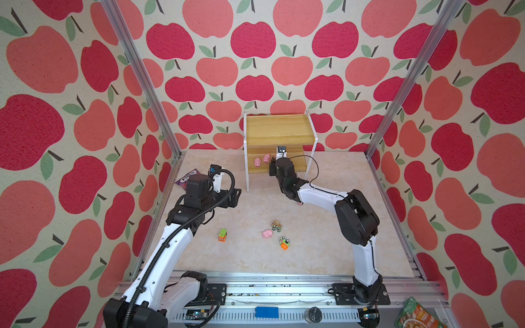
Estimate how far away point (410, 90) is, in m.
0.929
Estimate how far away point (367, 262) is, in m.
0.594
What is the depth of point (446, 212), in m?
0.743
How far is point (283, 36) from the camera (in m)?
0.818
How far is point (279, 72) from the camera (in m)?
0.916
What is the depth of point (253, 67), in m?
0.903
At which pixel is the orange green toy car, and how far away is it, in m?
(222, 236), 0.878 m
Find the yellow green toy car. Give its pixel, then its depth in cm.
(276, 225), 90.3 cm
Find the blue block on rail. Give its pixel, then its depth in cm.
(260, 312), 70.3 cm
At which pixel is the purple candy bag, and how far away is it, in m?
(183, 181), 1.062 m
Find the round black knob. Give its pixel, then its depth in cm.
(313, 315), 62.8 cm
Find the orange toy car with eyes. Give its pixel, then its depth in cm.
(284, 243), 86.0 cm
